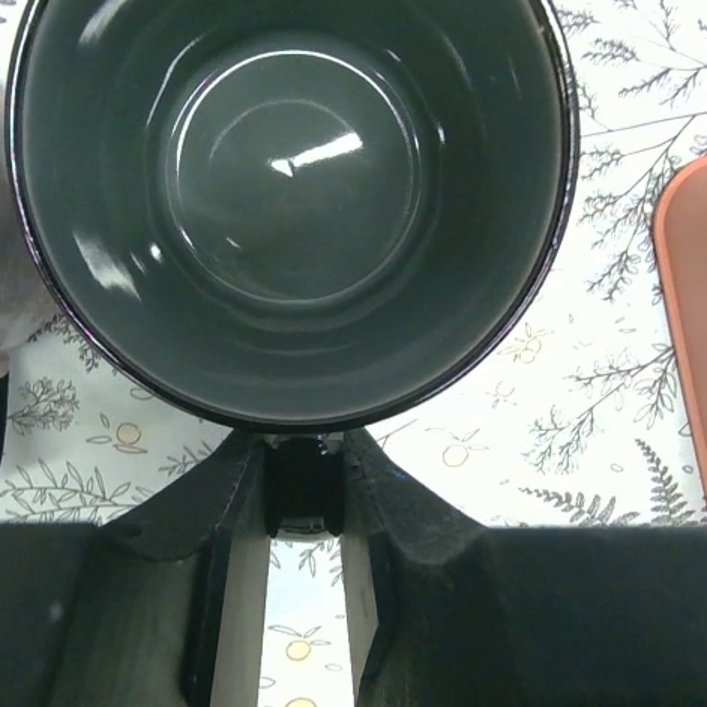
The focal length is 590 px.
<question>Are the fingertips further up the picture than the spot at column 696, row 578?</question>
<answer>Yes.</answer>
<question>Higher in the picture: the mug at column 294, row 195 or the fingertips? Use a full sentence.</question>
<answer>In the picture, the mug at column 294, row 195 appears higher than the fingertips.</answer>
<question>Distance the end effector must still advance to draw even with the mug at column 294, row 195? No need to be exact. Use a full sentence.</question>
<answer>The mug at column 294, row 195 lies ahead of the gripper tips, along the gripper axis, by 32 mm.</answer>
